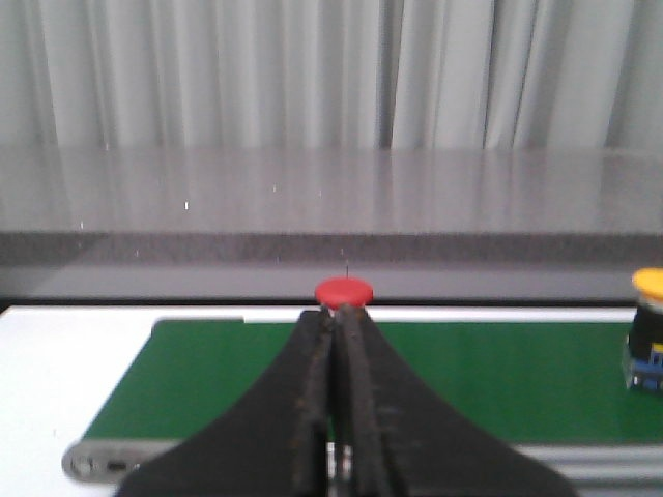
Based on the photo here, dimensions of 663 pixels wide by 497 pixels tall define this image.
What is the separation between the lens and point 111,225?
0.612m

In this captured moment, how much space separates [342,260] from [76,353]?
11.69 inches

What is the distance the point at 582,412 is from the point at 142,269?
19.21 inches

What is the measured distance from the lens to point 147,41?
98.3cm

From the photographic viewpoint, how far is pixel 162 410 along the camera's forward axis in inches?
13.08

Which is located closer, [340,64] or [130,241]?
[130,241]

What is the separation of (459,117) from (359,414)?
3.272 ft

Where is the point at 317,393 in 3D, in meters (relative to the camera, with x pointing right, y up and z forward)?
(-0.002, -0.027, 0.081)

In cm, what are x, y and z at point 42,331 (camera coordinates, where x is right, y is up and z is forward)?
(-31.7, -11.7, 56.2)

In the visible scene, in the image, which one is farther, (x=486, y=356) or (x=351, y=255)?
(x=351, y=255)

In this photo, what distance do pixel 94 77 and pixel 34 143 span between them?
0.193 meters

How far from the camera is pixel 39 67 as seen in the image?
0.997 meters

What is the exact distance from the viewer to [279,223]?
0.619m

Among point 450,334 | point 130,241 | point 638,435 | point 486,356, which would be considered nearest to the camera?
point 638,435

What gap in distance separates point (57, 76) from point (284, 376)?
43.53 inches

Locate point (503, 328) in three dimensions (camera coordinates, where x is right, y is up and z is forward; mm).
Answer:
(145, -87, 431)

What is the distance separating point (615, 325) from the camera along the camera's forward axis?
433 mm

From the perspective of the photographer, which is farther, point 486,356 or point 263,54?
point 263,54

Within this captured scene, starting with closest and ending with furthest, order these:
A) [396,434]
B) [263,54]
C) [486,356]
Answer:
1. [396,434]
2. [486,356]
3. [263,54]

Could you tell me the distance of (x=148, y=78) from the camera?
39.53 inches

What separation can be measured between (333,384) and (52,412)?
41.7cm

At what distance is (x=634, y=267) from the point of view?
1.959 ft

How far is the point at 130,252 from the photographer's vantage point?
601 millimetres
